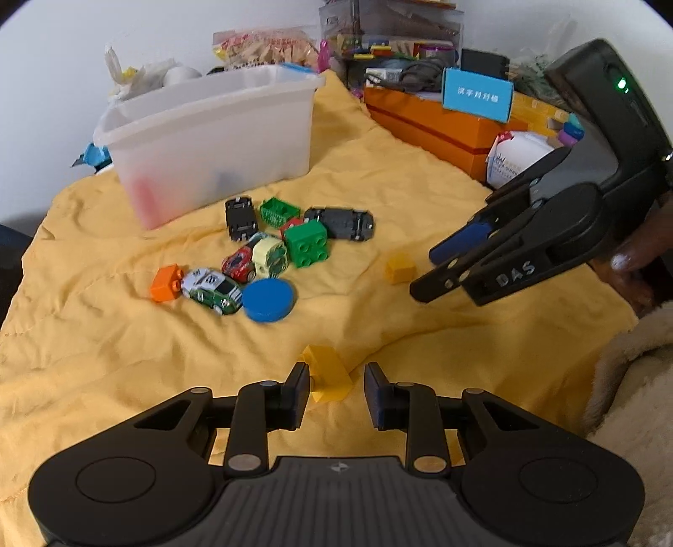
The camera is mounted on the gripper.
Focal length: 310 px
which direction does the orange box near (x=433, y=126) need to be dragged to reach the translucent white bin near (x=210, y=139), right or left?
left
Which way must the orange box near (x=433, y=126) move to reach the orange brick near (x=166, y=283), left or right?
left
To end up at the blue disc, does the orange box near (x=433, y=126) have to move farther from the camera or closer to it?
closer
